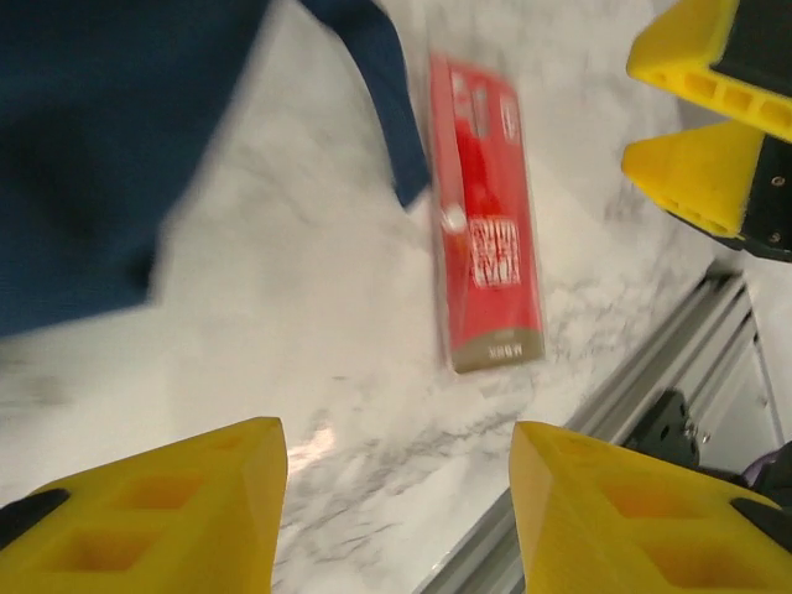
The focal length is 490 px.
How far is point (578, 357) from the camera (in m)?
0.316
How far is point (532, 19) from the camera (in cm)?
31.6
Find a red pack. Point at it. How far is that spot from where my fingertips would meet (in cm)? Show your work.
Where the fingertips would meet: at (399, 445), depth ~ 9.5 cm
Red pack: at (483, 207), depth ~ 25.8 cm
Ahead = object depth - fingertip depth = 25.8 - 9.5 = 16.3 cm
Right of the fingertips ~ 4.6 cm
Down from the fingertips ~ -7.6 cm
Straight-line distance = sqrt(ahead**2 + right**2 + down**2) = sqrt(16.3**2 + 4.6**2 + (-7.6)**2) = 18.6 cm
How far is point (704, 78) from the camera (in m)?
0.150
